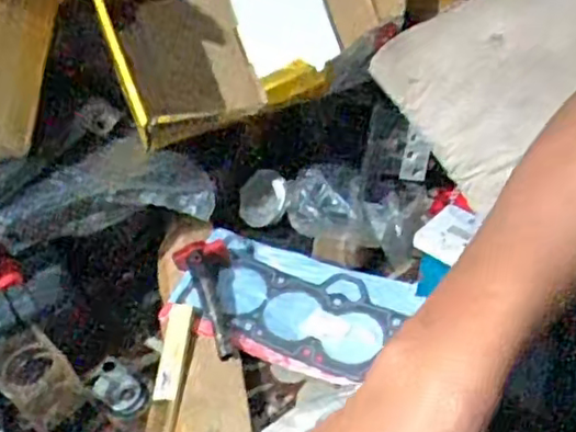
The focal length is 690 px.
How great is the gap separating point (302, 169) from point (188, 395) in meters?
0.34

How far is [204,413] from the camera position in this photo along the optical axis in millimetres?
762

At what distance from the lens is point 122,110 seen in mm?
845

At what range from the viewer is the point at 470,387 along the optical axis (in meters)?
0.26

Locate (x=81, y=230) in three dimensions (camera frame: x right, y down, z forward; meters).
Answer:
(-0.241, 0.020, 0.826)

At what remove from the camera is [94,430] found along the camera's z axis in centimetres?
77.1

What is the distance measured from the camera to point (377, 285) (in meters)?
0.88

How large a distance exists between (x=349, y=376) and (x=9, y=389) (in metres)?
0.37

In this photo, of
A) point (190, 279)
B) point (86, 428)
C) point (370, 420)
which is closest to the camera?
point (370, 420)

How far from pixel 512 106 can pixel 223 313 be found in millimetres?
413

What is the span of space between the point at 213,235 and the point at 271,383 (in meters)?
0.22

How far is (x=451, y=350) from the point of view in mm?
269

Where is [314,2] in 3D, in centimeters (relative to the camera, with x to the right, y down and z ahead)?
(4.1, -31.4, 106.9)

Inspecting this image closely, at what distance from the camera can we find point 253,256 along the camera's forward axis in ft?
3.04

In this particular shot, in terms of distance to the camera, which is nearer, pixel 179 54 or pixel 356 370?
pixel 356 370

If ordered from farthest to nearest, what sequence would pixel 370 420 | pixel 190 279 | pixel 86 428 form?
1. pixel 190 279
2. pixel 86 428
3. pixel 370 420

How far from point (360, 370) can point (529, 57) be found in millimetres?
399

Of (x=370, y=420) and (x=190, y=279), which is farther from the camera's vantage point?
(x=190, y=279)

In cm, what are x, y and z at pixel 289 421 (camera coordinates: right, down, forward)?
(0.1, 11.4, 37.3)

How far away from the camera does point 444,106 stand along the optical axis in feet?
2.54

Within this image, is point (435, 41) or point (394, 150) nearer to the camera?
point (435, 41)

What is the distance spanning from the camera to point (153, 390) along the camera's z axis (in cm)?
79.2

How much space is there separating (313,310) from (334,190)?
180 mm
